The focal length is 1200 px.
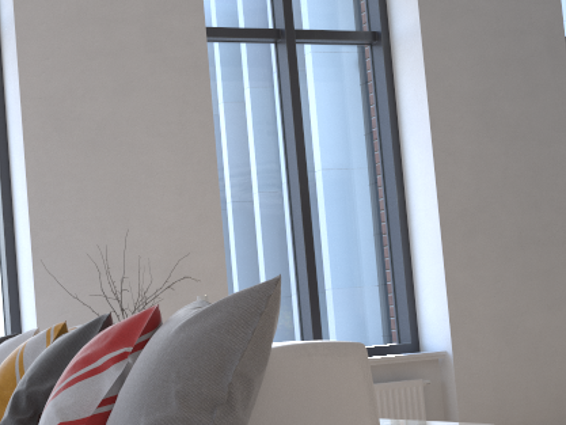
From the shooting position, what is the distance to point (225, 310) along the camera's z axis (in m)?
2.23

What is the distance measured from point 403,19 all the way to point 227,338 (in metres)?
5.05

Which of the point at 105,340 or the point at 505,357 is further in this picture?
the point at 505,357

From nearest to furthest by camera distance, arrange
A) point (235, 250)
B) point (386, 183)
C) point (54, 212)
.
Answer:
point (54, 212) < point (235, 250) < point (386, 183)

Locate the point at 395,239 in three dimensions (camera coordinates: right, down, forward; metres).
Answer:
(0.66, 0.16, 7.07)

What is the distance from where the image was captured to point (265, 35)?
688 cm

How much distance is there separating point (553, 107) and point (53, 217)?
121 inches

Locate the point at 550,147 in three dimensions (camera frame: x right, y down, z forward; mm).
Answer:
(1566, -380, 7113)

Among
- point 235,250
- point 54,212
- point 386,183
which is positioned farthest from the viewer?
point 386,183

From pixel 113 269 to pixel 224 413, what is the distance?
3.80 metres

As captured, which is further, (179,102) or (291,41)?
(291,41)

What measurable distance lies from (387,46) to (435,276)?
1400mm

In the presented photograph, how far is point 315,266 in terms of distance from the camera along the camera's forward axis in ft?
22.2

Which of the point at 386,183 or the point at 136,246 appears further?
the point at 386,183

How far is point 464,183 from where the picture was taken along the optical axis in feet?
22.4

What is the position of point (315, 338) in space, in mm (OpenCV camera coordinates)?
(181, 705, 6695)

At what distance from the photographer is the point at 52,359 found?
292 centimetres

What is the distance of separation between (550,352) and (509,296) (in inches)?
16.2

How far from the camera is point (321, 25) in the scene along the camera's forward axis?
7.12m

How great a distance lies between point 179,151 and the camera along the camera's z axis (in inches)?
242

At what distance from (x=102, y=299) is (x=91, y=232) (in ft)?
1.09

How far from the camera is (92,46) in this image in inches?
237

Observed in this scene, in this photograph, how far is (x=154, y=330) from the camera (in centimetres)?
252
